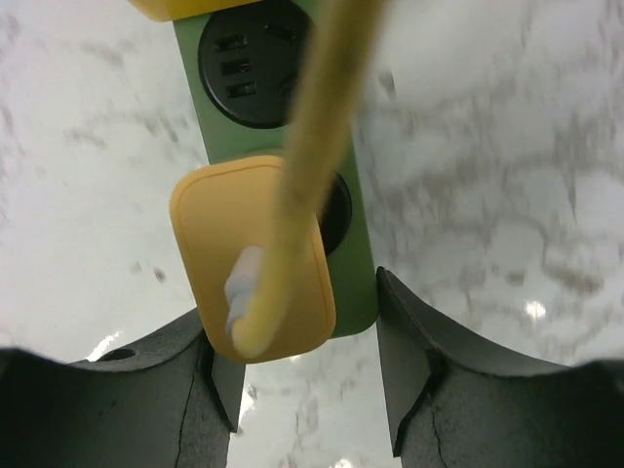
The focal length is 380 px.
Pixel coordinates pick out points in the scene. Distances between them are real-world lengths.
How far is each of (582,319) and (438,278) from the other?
6.2cm

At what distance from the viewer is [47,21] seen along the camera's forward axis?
0.469 ft

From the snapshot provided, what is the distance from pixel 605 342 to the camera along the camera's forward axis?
0.519 ft

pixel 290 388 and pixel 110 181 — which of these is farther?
pixel 290 388

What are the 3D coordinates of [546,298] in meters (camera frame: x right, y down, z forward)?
(0.094, 0.026, 0.155)

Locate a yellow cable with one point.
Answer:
(312, 118)

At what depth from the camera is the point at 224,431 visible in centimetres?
10.6

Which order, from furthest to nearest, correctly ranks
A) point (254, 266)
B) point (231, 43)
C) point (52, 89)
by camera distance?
1. point (52, 89)
2. point (231, 43)
3. point (254, 266)

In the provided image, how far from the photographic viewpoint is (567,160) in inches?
5.50

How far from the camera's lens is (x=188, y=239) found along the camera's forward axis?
80mm

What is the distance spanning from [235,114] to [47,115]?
10.0 cm

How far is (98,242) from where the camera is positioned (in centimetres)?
16.7

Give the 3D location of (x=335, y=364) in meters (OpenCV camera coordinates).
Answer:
(0.008, 0.058, 0.173)

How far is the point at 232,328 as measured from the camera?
0.080 metres

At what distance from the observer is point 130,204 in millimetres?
161

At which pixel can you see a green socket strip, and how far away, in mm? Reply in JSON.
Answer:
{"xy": [355, 245], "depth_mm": 118}

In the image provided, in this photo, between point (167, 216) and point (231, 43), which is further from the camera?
point (167, 216)

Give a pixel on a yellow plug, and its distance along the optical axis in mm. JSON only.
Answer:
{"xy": [205, 254], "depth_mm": 81}

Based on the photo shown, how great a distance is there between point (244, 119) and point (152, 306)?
10.8 centimetres

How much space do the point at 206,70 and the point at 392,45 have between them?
0.224ft
